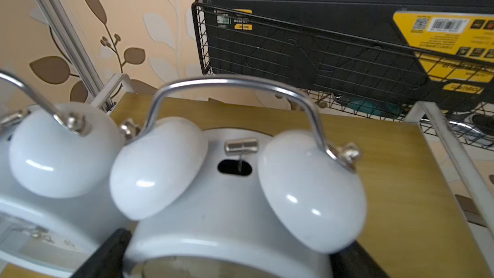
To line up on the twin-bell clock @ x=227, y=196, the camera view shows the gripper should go up.
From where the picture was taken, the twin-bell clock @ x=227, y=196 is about 7 centimetres away.
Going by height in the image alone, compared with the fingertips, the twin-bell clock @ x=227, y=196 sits higher.
